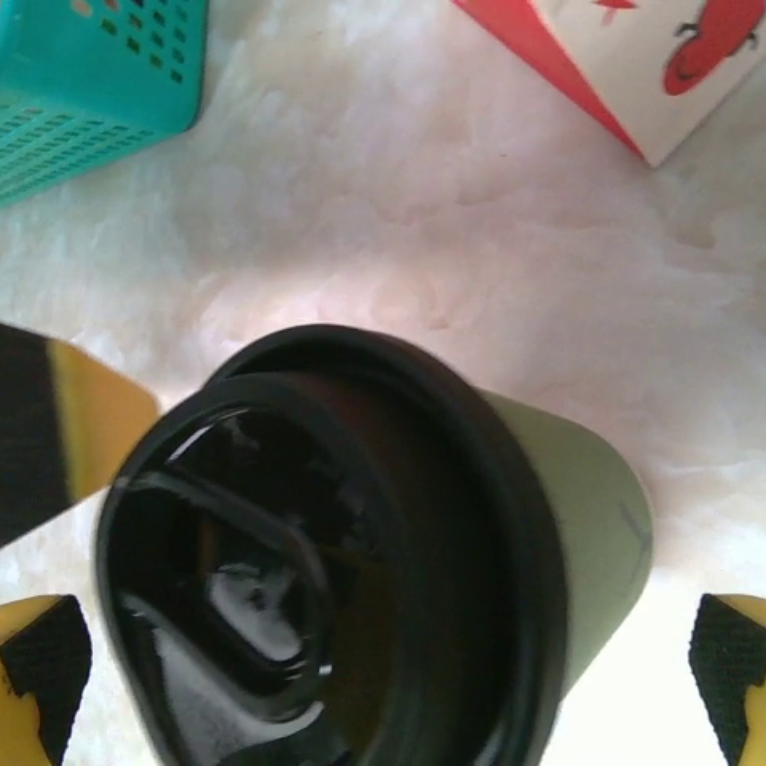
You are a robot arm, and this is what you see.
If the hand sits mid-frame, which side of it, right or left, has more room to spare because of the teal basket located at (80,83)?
Right
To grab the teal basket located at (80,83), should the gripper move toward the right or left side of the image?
Left
